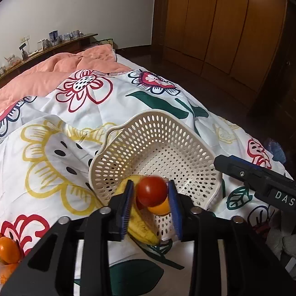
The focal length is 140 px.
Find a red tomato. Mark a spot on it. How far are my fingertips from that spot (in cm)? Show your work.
Where the fingertips would meet: pixel (149, 185), depth ≈ 13.1 cm
Red tomato: pixel (152, 191), depth ≈ 11.2 cm
Forward = object depth - fingertip depth = 11.2 - 13.1 = -1.9 cm
Right of the fingertips ≈ 0.3 cm
Down from the fingertips ≈ 0.0 cm
Straight-line distance = sqrt(forward^2 + right^2 + down^2) = sqrt((-1.9)^2 + 0.3^2 + 0.0^2) = 1.9 cm
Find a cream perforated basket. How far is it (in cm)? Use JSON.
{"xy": [157, 136], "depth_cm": 25.4}
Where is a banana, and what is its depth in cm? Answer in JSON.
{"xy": [141, 232], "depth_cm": 15.6}
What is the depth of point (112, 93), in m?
0.32
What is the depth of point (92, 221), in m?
0.07
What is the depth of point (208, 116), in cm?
39.6
